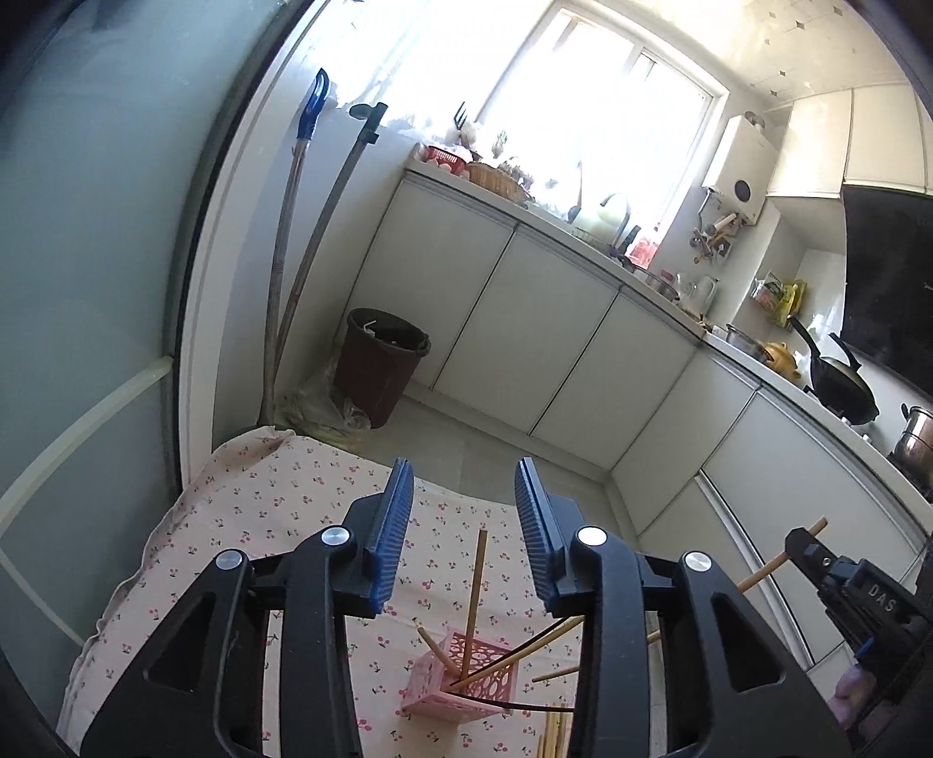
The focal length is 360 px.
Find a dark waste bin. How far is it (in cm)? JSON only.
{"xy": [383, 348], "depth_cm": 92.1}
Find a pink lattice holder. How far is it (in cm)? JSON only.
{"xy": [500, 683], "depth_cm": 24.8}
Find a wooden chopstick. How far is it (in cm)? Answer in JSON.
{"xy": [467, 656], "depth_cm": 26.3}
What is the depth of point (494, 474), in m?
1.176
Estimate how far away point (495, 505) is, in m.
0.617
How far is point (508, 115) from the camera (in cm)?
142.8
